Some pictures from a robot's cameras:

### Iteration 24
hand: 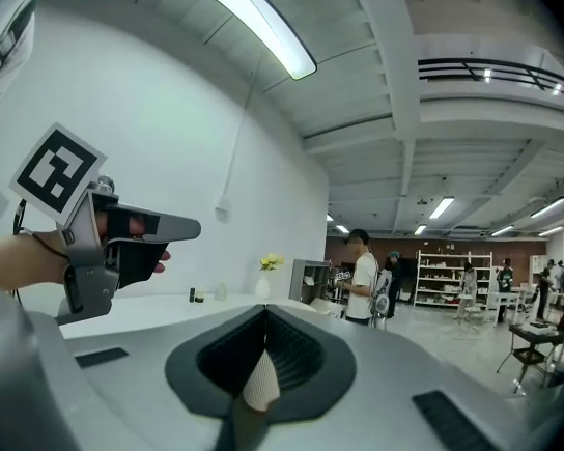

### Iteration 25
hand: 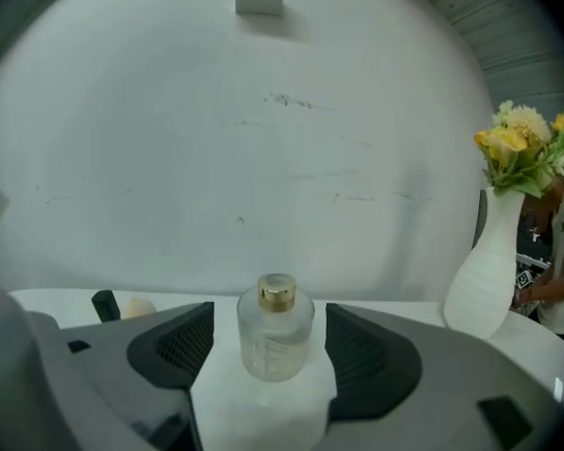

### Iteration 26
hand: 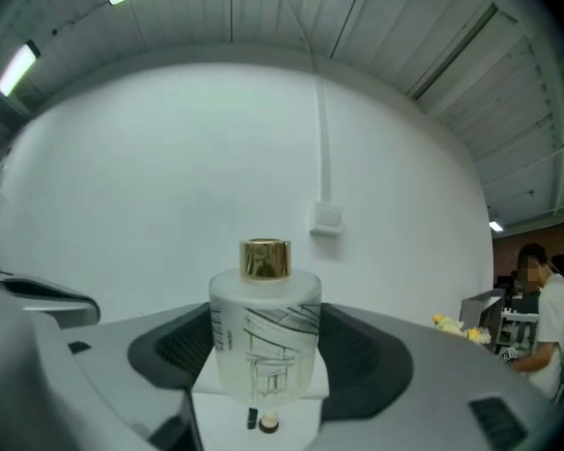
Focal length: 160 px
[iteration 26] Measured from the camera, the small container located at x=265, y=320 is 6.6 centimetres away.
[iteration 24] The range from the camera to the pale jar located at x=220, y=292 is 80.4 centimetres.
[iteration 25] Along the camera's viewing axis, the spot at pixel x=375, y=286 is 33.7 centimetres out.
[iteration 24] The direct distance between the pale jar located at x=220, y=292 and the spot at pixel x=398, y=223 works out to 547.5 centimetres.
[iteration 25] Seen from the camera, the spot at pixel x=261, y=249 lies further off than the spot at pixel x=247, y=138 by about 3.9 centimetres.
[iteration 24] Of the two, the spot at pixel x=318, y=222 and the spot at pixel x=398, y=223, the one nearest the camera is the spot at pixel x=318, y=222.
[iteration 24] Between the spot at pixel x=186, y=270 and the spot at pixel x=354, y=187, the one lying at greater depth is the spot at pixel x=354, y=187.
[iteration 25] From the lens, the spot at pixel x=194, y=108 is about 17.8 centimetres away.
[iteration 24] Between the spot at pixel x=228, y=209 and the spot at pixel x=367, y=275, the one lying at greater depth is the spot at pixel x=367, y=275.
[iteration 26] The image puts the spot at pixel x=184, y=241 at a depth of 38.8 centimetres.
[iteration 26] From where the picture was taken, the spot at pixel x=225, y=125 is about 48.7 centimetres away.
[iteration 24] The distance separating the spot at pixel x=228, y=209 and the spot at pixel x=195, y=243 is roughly 29.6 centimetres.
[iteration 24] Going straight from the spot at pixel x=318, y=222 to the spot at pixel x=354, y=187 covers 140.0 centimetres.
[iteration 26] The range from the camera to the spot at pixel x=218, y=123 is 48.3 centimetres.
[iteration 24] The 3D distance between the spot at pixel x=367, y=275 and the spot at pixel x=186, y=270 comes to 151.6 centimetres.
